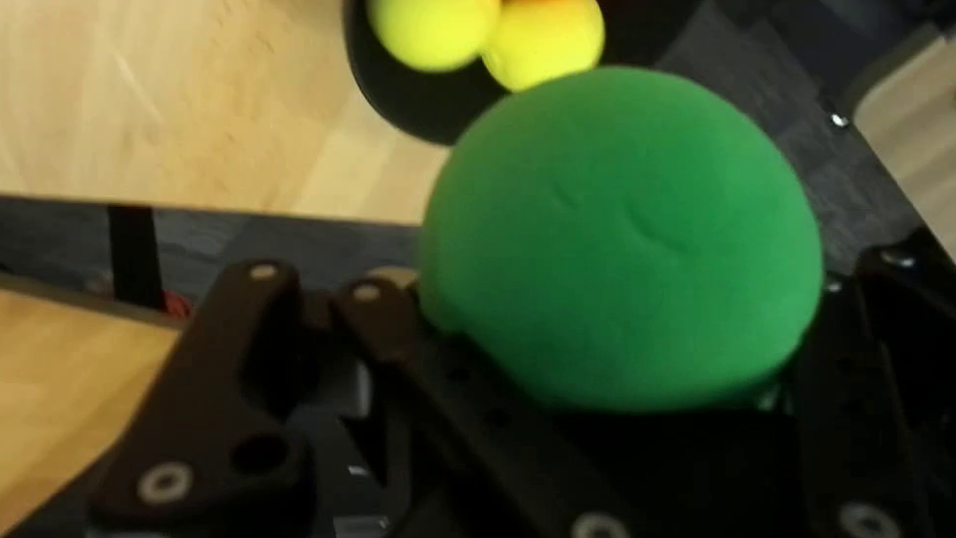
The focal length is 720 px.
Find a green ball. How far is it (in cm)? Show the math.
Location: (619, 259)
Opposite edges: (420, 240), (819, 240)
Apparent span = 819 - 420 = 399 px
True span: about 6.2 cm
Depth = focal length * true span / apparent span = 720 * 6.2 / 399 = 11.2 cm
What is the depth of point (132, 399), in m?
0.841
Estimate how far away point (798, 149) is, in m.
2.201
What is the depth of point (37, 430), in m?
0.825
